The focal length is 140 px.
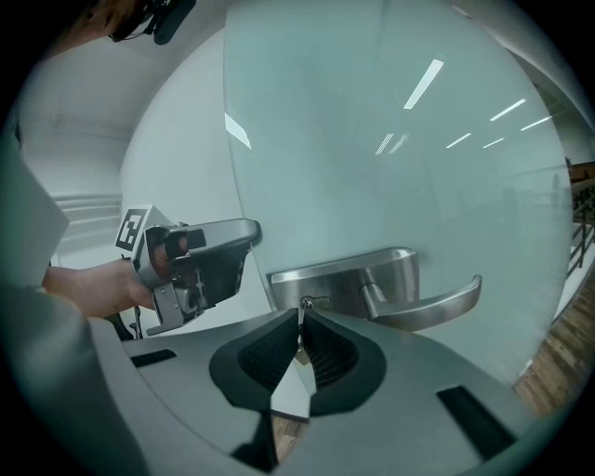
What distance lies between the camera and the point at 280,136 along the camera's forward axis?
0.528 ft

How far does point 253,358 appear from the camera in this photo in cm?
5.3

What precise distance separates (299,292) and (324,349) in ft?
0.283

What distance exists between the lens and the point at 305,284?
15.8 centimetres

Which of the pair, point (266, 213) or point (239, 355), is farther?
point (266, 213)

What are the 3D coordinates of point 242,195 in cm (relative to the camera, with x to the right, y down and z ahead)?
(-7.7, -5.8, 17.8)

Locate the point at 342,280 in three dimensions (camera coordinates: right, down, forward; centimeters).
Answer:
(4.8, 4.6, 14.7)

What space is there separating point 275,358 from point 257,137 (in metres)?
0.240

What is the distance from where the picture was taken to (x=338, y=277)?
14.8 cm

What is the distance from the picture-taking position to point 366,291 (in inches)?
5.22

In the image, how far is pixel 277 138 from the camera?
162 mm

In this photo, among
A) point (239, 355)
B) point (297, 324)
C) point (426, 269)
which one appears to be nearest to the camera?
point (239, 355)

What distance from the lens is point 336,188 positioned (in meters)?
0.153

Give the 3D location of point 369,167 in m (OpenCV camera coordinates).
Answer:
(0.082, -0.082, 0.143)

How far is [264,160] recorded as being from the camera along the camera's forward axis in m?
0.167

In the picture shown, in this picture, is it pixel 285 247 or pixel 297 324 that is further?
pixel 285 247

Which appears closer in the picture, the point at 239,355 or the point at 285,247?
the point at 239,355

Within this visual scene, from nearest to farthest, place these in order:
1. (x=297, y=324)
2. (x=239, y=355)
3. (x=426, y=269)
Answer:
(x=239, y=355) → (x=297, y=324) → (x=426, y=269)

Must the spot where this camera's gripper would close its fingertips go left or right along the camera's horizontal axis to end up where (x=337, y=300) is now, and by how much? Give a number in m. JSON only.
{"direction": "right", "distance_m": 0.051}

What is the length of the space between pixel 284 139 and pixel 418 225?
7.84 inches

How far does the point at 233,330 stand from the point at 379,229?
0.165 metres

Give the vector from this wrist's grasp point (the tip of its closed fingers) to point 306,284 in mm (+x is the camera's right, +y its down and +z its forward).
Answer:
(15, 1, 51)

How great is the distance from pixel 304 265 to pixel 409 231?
0.440 feet

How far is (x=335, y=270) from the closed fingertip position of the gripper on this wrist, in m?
0.066

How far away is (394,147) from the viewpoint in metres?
0.135

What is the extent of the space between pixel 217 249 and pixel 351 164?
174 mm

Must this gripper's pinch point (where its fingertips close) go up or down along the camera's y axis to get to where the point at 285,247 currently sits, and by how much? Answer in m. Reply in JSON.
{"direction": "up", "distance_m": 0.041}
